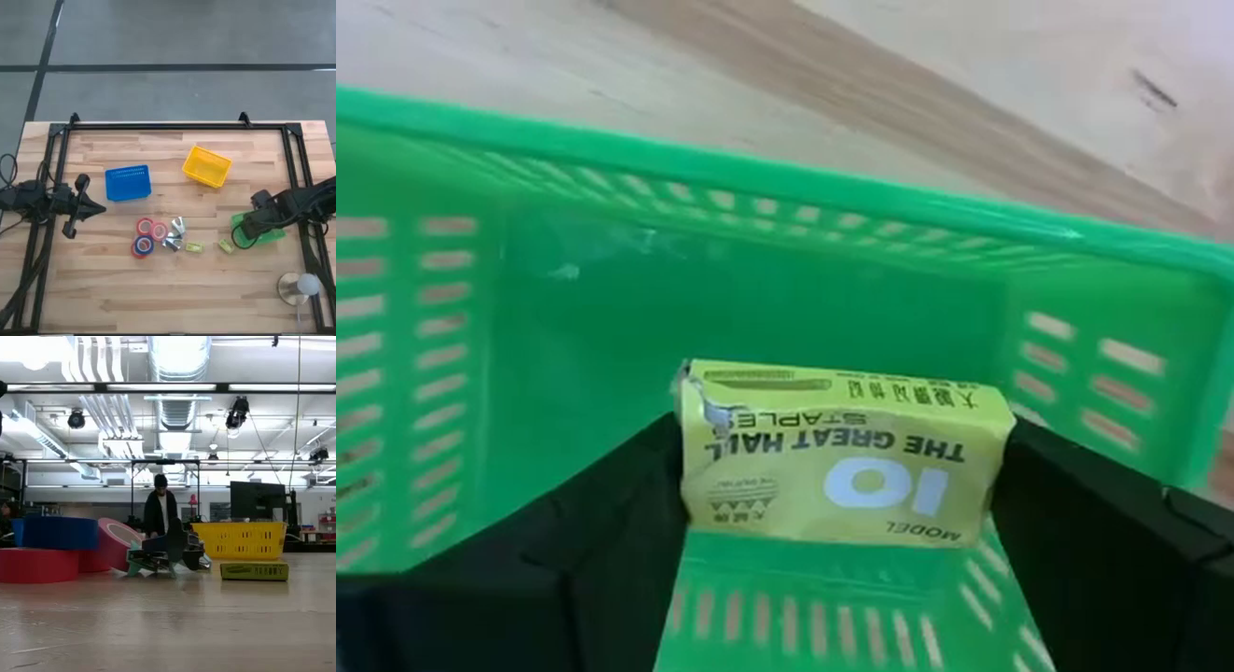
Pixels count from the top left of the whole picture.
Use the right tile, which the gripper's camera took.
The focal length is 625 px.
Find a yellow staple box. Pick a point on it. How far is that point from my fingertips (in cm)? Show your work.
Where the fingertips would meet: at (853, 447), depth ≈ 10.9 cm
Yellow staple box: at (847, 457), depth ≈ 9.2 cm
Forward = object depth − fingertip depth = 9.2 − 10.9 = -1.7 cm
Right of the fingertips ≈ -0.2 cm
Down from the fingertips ≈ -0.1 cm
Total distance = √(forward² + right² + down²) = √((-1.7)² + (-0.2)² + (-0.1)²) = 1.7 cm
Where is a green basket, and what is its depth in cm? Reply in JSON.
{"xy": [415, 326], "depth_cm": 12.6}
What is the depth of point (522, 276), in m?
0.146
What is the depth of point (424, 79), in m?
0.140
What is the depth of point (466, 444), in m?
0.148
